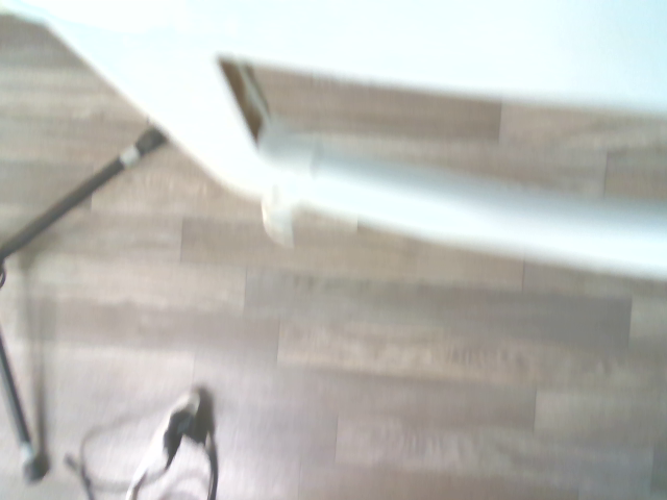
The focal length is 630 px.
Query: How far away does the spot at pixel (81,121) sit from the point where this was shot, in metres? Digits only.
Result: 1.062
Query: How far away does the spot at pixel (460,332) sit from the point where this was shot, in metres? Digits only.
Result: 1.004
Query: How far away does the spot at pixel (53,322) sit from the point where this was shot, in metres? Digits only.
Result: 1.072
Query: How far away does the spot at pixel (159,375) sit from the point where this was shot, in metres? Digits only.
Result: 1.053
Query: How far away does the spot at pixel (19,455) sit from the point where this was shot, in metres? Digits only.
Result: 1.089
